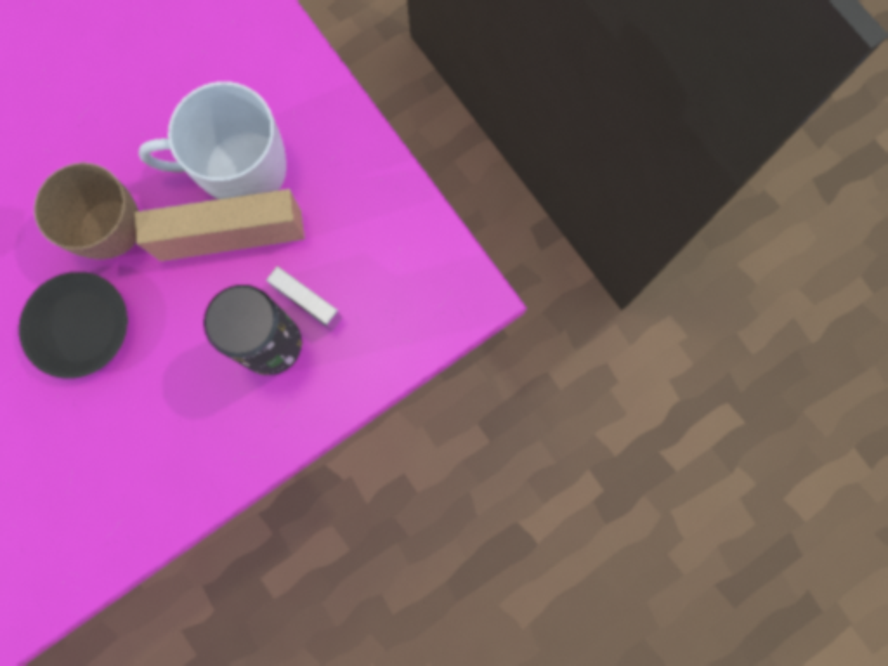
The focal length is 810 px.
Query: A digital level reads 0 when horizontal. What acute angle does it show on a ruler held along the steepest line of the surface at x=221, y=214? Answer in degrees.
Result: 0
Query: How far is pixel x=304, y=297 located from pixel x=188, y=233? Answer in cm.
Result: 13
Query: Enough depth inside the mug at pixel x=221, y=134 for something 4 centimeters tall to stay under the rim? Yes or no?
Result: yes
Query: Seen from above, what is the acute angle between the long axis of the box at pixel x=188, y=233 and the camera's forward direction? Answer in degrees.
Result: 85
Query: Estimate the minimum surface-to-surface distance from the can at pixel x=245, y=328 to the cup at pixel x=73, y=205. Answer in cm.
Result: 13
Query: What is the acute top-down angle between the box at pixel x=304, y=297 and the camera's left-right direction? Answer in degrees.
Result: 36
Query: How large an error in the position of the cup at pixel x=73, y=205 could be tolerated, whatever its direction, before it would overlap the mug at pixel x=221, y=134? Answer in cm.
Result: 3
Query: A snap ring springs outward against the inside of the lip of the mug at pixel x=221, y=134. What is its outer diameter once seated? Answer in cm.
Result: 9
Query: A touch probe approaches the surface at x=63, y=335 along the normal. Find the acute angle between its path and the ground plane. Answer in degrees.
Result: 90
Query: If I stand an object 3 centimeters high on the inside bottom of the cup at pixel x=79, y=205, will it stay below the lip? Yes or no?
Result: yes
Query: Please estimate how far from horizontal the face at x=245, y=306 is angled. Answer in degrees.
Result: 0
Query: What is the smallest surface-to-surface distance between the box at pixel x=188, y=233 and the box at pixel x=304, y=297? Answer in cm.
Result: 4
